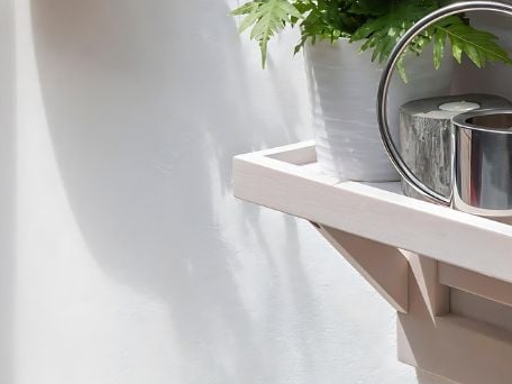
The distance between the lens and the white ceramic planter located at <356, 107> is 2.15 metres.
The distance between the lens and the point at <35, 243> is 2.86 metres.
The distance between the lens and the point at <91, 321> is 2.80 metres.
The distance between the lens and the point at <75, 378> is 2.84 metres.
